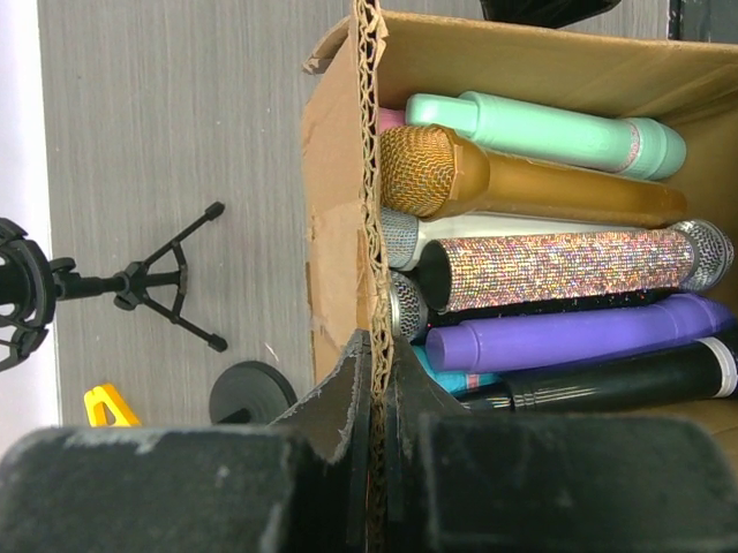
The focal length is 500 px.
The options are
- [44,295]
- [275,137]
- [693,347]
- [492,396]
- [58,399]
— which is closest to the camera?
[492,396]

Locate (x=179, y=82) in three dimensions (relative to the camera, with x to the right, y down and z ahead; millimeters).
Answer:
(-212, -217, 565)

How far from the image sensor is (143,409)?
0.62 meters

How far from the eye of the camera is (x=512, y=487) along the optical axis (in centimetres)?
3.1

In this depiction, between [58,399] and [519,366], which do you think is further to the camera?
[58,399]

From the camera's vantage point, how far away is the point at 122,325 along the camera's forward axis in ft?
2.05

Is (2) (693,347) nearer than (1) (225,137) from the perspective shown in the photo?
Yes

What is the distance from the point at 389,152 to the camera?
8.63 inches

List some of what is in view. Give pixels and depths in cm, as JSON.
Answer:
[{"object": "mint green microphone", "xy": [548, 127], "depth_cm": 25.7}]

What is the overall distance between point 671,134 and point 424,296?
0.20 metres

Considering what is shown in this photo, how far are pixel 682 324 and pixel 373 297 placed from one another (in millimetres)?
225

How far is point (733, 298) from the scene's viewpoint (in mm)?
291

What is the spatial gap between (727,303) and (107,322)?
0.64 meters

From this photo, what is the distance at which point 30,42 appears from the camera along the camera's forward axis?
2.099 ft

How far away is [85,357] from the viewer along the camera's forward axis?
0.65 m

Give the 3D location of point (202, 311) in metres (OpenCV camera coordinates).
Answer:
(-0.190, 0.040, 0.579)

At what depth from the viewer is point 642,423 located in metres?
0.03

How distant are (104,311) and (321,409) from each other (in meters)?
0.64
